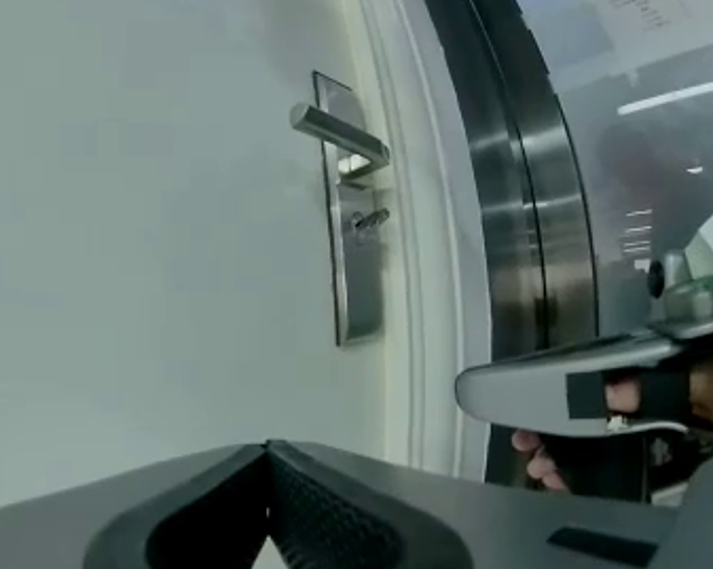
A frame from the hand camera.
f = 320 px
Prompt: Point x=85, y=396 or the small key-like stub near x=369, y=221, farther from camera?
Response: small key-like stub near x=369, y=221

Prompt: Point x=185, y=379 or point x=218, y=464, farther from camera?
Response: point x=185, y=379

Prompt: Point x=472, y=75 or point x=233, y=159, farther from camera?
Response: point x=472, y=75

